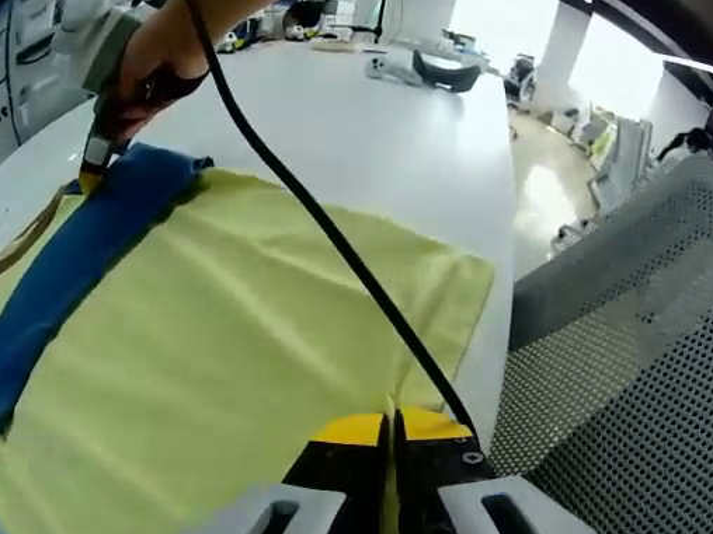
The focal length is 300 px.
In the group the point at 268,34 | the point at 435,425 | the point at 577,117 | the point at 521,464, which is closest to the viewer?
the point at 435,425

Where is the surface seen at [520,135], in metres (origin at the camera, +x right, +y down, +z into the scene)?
(2.032, -1.704, 3.098)

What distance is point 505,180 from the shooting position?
0.978 feet

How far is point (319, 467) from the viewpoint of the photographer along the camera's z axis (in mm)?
70

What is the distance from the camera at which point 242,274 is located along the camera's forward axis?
0.517ft

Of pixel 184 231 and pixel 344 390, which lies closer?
pixel 344 390

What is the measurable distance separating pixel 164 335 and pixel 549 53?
5403mm

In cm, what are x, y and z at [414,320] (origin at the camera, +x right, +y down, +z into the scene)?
(2.9, 2.7, 14.7)

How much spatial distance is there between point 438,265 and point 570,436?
0.415 ft

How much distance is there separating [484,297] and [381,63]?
62.0cm

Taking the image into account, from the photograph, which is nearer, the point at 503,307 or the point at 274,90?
the point at 503,307

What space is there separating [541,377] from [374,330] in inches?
4.38

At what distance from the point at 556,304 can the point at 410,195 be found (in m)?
0.144

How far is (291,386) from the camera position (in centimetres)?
12.0

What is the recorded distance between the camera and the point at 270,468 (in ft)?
0.316

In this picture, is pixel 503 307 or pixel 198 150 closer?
pixel 503 307

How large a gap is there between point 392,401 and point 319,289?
69 millimetres

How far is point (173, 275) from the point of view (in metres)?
0.157

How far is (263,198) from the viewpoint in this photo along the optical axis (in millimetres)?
210

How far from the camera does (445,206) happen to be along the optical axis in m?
0.238

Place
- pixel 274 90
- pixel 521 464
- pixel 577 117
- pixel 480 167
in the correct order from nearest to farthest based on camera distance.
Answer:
1. pixel 521 464
2. pixel 480 167
3. pixel 274 90
4. pixel 577 117

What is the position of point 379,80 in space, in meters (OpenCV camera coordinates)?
(0.044, -0.414, 0.566)

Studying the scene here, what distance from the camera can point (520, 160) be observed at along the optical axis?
2505mm
